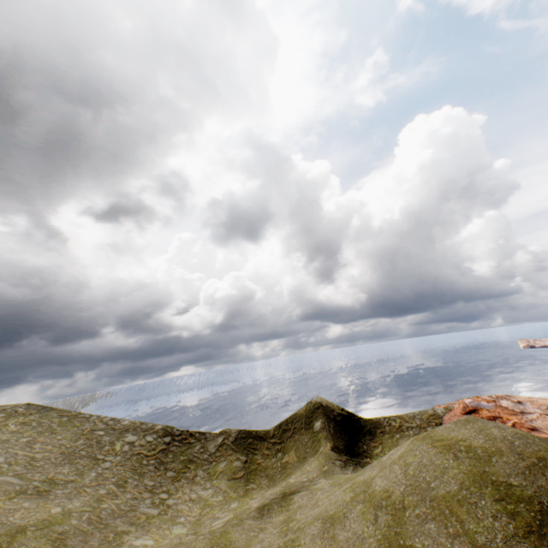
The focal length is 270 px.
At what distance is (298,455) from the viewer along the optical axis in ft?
80.9

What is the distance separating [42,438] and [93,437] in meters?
3.80

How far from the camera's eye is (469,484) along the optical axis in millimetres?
7969

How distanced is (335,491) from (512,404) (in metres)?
22.0

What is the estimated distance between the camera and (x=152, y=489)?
826 inches

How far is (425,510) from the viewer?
7.92 m

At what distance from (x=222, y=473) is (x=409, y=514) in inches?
815

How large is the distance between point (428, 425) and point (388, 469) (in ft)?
68.8

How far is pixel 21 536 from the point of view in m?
12.1

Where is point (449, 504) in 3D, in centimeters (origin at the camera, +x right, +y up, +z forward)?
(496, -650, 772)

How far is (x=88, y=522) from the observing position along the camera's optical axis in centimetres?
1494

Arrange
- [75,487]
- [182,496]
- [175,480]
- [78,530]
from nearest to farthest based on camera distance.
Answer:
[78,530] → [75,487] → [182,496] → [175,480]

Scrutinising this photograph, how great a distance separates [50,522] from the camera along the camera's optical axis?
44.7 feet

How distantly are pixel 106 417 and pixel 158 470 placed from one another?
9.61 meters

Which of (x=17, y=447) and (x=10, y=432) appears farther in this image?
(x=10, y=432)

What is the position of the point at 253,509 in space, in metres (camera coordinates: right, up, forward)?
(-1.15, -13.45, 15.68)

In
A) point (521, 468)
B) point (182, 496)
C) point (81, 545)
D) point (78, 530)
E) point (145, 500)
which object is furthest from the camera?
point (182, 496)

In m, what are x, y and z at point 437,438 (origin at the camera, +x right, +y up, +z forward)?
(6.22, -6.26, 10.40)

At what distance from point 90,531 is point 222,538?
798 centimetres

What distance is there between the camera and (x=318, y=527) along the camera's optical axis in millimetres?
10133

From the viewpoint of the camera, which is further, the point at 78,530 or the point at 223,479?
the point at 223,479

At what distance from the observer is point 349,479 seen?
14.2 metres
